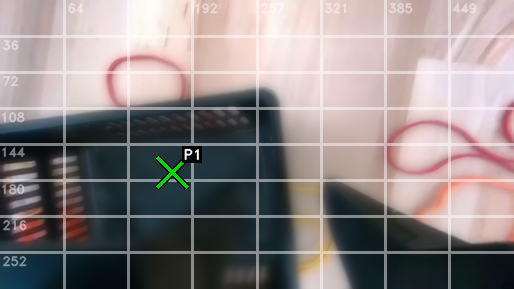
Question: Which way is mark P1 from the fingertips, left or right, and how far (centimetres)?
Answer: Left by 6.8 centimetres.

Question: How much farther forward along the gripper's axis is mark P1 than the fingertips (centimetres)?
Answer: About 6.0 centimetres.

